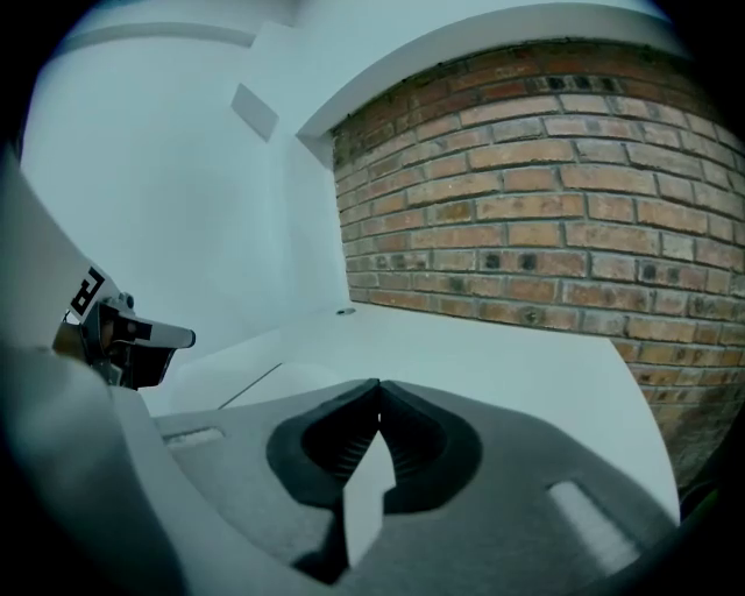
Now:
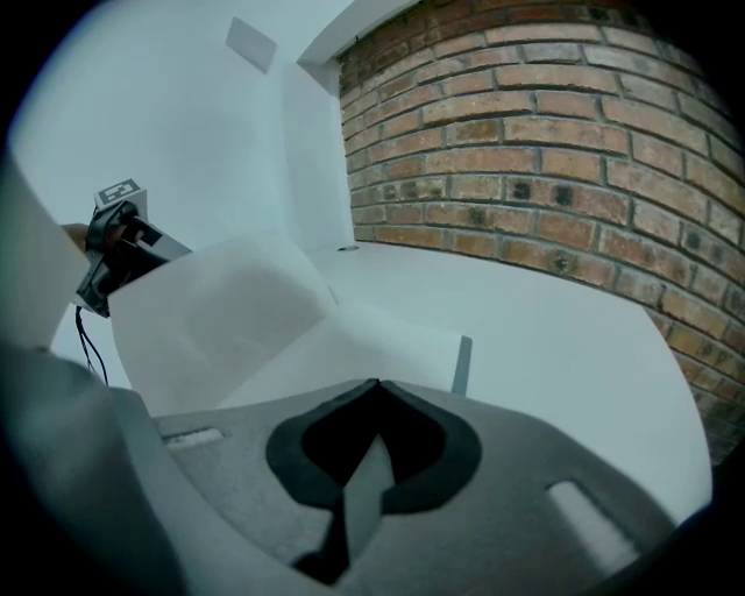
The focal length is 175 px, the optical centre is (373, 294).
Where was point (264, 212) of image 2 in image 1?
[269, 280]
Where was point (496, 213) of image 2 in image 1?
[472, 281]
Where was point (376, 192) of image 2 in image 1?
[369, 261]
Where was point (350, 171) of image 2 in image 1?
[345, 240]
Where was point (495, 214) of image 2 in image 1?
[471, 282]
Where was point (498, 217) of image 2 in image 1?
[474, 284]
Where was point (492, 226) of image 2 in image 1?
[470, 291]
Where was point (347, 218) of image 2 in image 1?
[343, 282]
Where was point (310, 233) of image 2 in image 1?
[310, 297]
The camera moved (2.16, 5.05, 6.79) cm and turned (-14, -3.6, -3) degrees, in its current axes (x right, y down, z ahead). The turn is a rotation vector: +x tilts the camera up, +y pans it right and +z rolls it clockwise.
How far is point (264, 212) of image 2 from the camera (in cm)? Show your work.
Match in image 1: (269, 280)
Lens distortion: too large to triangulate
Estimated depth ≈ 43.1 cm
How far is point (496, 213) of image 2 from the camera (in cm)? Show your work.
Match in image 1: (472, 281)
Lens distortion: too large to triangulate
Estimated depth ≈ 29.1 cm
